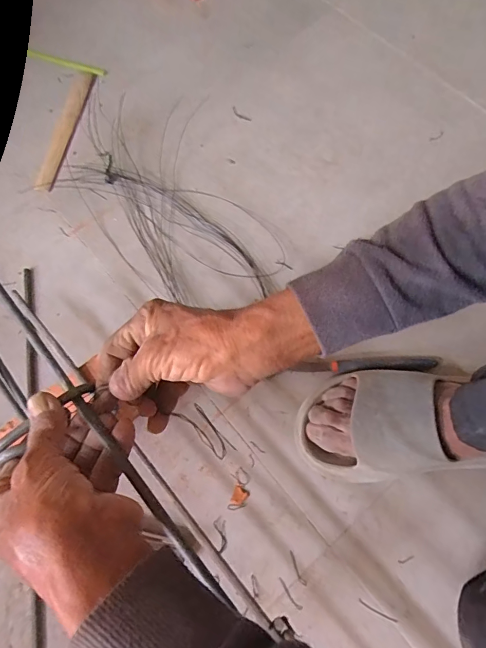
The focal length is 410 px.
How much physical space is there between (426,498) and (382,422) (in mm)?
114

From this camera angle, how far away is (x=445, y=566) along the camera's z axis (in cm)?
42.2

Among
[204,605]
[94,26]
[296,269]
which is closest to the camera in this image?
[204,605]

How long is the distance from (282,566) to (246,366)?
269mm

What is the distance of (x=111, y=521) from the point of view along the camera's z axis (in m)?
0.21

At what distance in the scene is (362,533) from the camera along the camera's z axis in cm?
43.2

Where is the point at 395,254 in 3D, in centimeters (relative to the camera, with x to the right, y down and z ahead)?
(9.9, -4.5, 26.4)

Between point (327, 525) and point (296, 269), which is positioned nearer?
point (327, 525)

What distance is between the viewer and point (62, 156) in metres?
0.61

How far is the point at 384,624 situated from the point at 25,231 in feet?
2.09

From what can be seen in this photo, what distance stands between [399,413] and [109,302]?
0.37 m

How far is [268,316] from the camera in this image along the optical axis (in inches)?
10.73

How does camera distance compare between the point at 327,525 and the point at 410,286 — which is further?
the point at 327,525

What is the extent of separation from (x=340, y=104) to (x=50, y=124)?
0.45 meters

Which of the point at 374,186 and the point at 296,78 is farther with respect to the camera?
the point at 296,78

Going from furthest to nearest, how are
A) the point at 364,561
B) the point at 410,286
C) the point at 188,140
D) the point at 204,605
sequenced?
the point at 188,140
the point at 364,561
the point at 410,286
the point at 204,605

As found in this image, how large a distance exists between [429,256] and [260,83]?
532 mm

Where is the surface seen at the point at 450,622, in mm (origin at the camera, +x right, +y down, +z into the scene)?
(204, 295, 403)

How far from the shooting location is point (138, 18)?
707mm

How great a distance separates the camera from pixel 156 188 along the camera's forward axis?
0.59 meters

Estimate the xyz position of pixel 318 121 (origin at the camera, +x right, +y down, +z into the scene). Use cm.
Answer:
(11.5, -30.9, 62.5)

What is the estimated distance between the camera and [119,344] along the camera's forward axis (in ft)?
1.00

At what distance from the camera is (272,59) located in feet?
2.21
